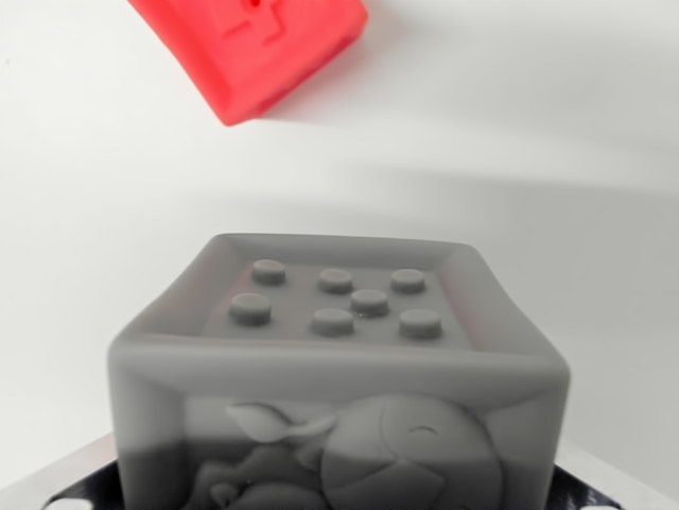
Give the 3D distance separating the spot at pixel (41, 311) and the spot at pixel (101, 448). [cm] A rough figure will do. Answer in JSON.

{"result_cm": 18}

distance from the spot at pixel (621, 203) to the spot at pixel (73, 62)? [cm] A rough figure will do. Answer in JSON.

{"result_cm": 23}

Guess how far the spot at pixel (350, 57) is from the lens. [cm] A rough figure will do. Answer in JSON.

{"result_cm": 21}

